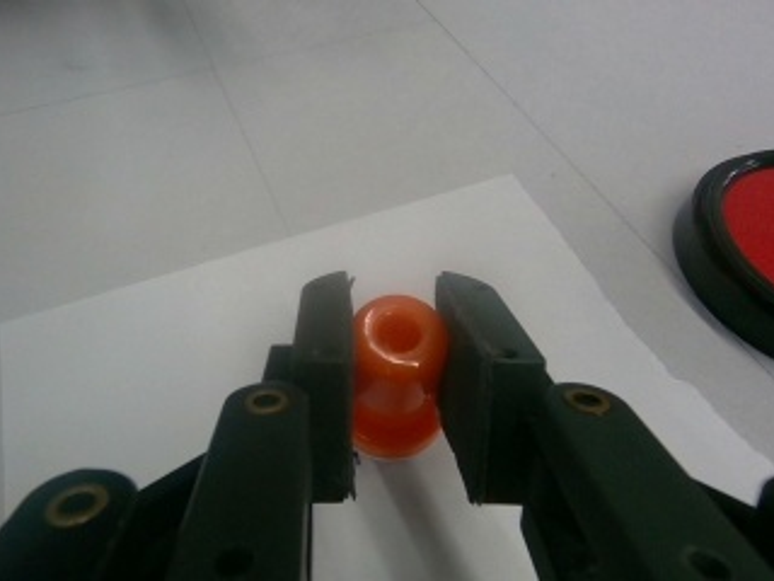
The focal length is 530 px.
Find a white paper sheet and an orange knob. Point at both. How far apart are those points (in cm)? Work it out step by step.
White paper sheet: pixel (124, 364), depth: about 12.5 cm
Orange knob: pixel (400, 328), depth: about 9.8 cm
Difference in the image plane: about 6.4 cm
Depth difference = 12.5 - 9.8 = 2.7 cm
Straight-line distance = sqrt(difference in the image plane^2 + depth difference^2) = sqrt(6.4^2 + 2.7^2) = 6.9 cm
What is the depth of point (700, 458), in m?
0.113
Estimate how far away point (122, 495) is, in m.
0.061
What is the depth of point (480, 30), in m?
0.209
